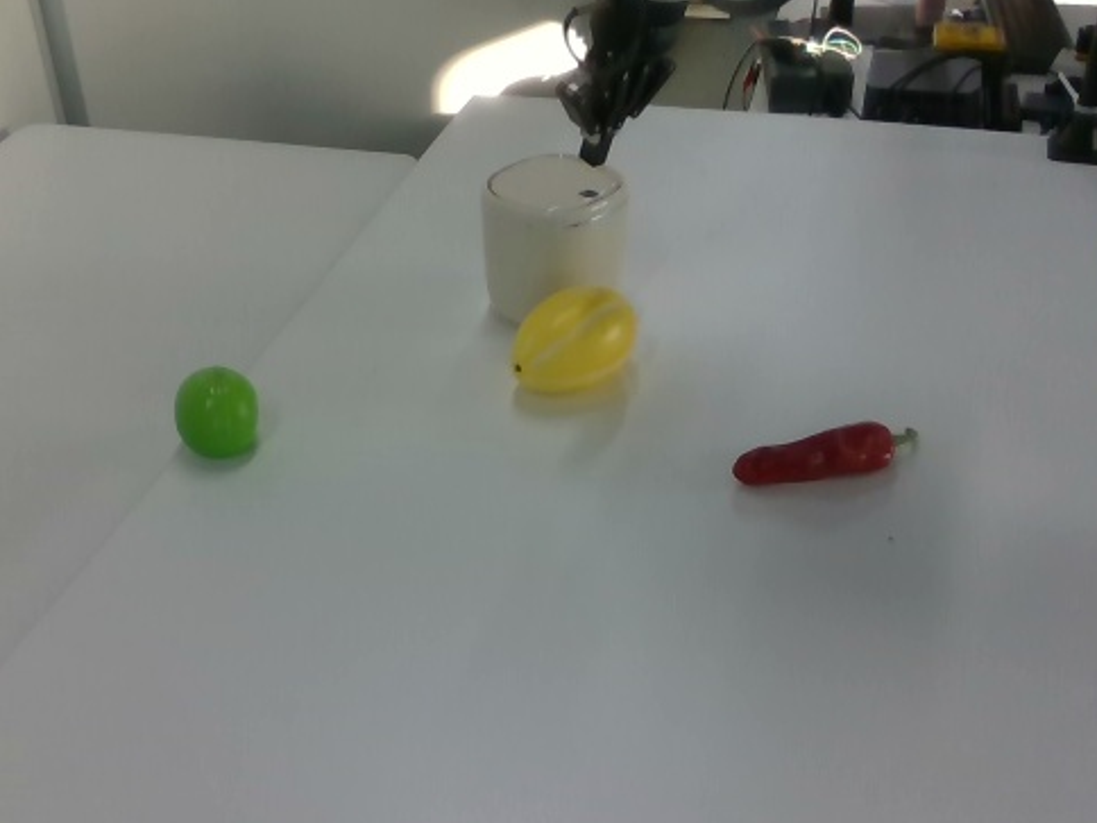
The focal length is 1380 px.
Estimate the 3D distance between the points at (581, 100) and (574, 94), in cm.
0.8
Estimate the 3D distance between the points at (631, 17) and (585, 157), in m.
0.158
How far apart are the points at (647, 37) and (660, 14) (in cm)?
2.1
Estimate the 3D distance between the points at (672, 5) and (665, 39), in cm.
2.7
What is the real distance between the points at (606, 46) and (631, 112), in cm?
9.9
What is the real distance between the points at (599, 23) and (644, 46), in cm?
4.2
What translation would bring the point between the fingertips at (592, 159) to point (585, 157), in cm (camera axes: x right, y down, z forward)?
-0.8, 0.1, -1.3
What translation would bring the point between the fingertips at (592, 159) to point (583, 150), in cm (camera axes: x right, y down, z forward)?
-1.0, -0.5, -1.5
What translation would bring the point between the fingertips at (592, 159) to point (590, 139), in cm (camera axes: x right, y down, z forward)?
-0.6, -1.3, -2.6
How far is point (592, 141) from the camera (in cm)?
123.1
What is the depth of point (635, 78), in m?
1.189
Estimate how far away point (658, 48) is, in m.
1.137
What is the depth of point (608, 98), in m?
1.189
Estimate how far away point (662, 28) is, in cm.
112.3
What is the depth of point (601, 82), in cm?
116.6
